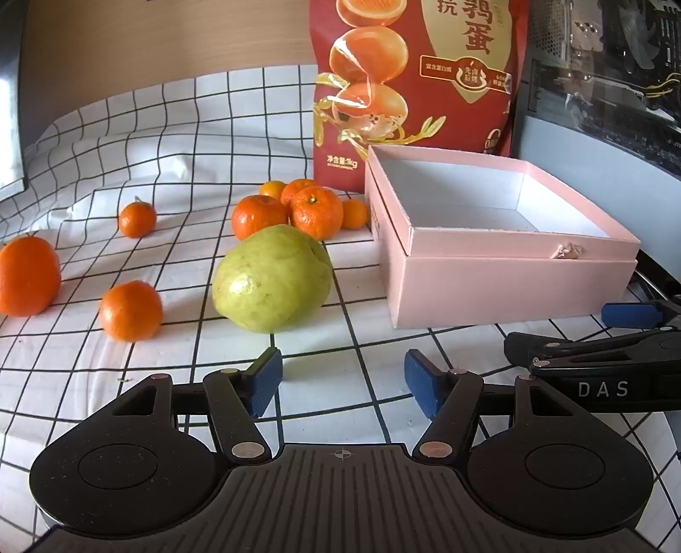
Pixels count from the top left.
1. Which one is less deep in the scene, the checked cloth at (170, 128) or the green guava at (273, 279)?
green guava
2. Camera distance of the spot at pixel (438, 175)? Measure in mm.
322
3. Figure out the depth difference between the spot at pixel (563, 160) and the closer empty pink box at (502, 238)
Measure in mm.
137
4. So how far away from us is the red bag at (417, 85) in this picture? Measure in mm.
292
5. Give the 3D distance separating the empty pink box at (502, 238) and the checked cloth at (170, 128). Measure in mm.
409
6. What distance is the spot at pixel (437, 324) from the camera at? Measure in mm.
190
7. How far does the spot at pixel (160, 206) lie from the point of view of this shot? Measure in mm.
326
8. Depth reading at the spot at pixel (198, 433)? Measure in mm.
128
